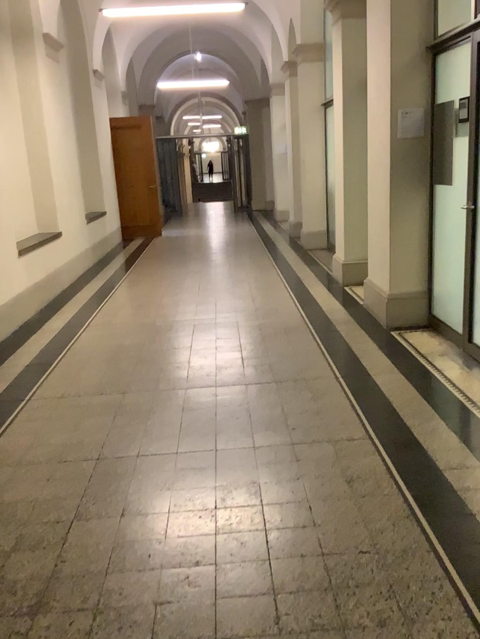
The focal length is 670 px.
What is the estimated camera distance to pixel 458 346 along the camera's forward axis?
4843mm

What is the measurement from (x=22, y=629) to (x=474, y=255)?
3.52 m

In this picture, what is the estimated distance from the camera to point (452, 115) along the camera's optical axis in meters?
4.65

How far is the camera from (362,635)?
2.01 m

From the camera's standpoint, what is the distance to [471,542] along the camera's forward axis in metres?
2.46

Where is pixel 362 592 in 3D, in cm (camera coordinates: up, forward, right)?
(-93, 222, 42)

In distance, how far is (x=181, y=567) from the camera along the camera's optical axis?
2431 millimetres

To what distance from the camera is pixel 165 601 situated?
2.25 m

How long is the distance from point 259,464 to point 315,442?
38 cm

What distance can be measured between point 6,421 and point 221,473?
1551 mm

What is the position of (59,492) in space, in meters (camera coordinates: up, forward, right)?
(-0.80, 3.06, -0.83)

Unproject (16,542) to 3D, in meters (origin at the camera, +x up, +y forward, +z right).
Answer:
(-0.89, 2.67, -0.90)

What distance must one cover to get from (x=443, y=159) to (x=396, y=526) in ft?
10.6

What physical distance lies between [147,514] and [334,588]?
3.03 feet

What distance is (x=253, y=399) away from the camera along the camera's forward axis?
412 centimetres

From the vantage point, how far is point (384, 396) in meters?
4.05

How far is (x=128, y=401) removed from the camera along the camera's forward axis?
13.8 ft
